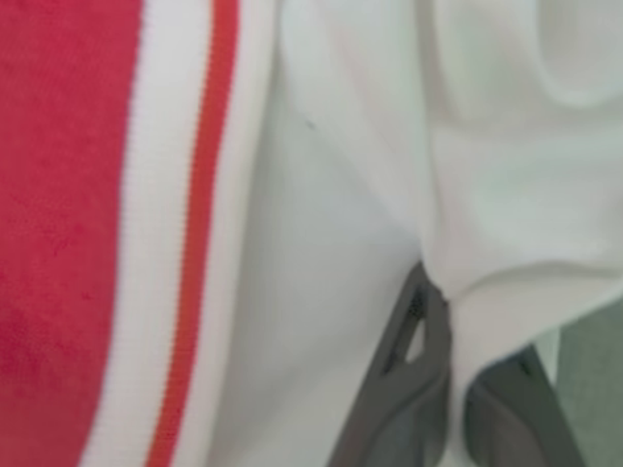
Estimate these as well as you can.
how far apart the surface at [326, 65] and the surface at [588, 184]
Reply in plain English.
It's about 1.6 in.

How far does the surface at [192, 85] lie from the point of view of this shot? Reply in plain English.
The surface at [192, 85] sits about 3.6 in away.

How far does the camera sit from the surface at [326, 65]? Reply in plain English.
The depth is 3.5 in.

